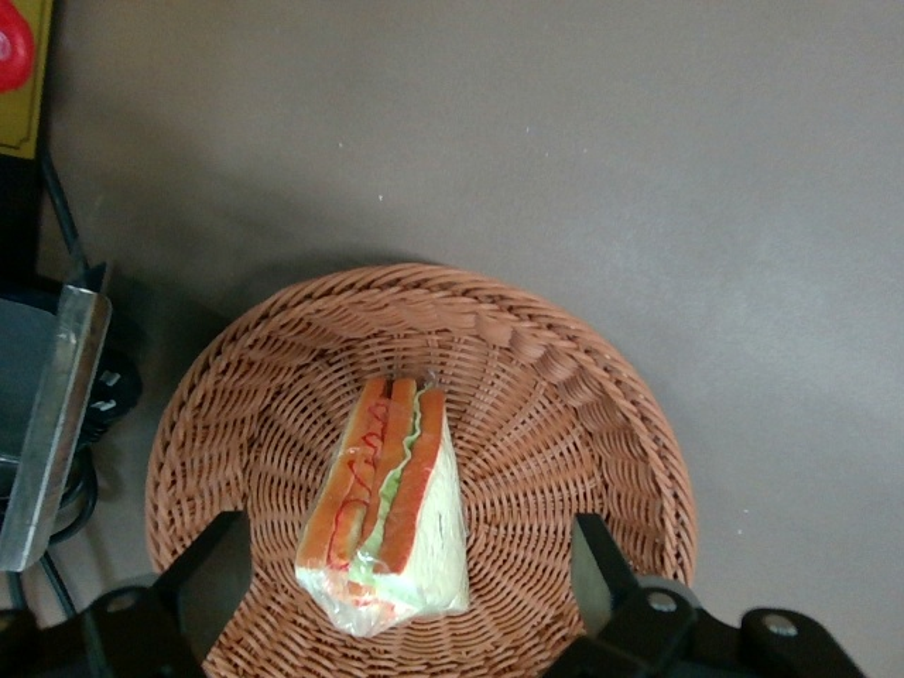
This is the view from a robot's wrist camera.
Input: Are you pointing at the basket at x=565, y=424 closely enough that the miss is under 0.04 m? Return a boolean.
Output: False
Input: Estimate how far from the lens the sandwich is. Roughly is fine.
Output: 0.23 m.
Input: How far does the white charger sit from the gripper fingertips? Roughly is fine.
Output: White charger not visible.
